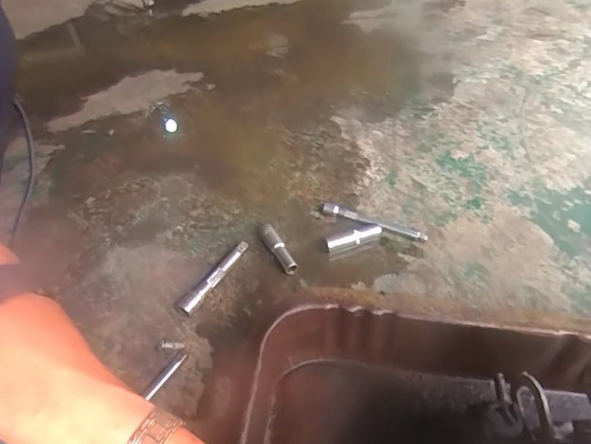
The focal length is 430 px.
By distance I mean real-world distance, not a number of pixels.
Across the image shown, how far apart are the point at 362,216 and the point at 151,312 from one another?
12.33 inches

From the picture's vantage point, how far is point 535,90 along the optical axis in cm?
82.8

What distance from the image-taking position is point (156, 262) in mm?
582

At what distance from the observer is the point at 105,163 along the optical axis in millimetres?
734

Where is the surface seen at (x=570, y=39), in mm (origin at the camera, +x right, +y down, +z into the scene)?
(606, -401, 944)

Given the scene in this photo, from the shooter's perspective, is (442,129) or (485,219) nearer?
(485,219)

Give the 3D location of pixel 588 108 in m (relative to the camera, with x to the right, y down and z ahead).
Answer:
(0.530, -0.204, 0.774)

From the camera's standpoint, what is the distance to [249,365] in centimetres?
48.2

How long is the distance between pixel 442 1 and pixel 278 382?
1.10 metres

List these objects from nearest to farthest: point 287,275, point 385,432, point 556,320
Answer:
point 556,320
point 385,432
point 287,275

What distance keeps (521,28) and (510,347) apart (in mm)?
881

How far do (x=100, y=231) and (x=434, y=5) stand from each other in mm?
1018

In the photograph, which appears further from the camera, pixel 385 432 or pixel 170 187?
pixel 170 187

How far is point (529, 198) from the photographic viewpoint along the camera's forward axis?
0.64m

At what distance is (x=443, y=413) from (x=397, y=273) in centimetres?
17.7

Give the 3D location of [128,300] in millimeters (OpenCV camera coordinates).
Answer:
(-213, 100, 546)

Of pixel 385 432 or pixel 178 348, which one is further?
pixel 178 348

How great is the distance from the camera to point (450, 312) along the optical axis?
15.51 inches

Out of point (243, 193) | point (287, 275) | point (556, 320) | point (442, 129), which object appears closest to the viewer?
point (556, 320)

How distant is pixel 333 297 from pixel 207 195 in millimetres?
332

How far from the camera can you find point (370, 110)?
81.6 centimetres

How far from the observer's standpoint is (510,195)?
0.64 meters

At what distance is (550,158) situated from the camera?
68.7 centimetres
